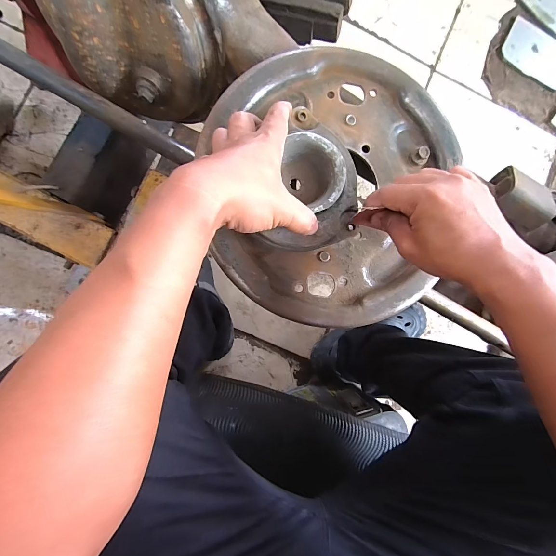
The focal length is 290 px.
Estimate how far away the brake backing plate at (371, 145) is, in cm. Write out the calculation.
Edge pixels: (329, 46), (329, 327)
Real span ~ 28.9 cm
Span in pixels = 327 - 46 = 281 px
Depth = focal length * real span / span in pixels = 290 * 28.9 / 281 = 29.8 cm
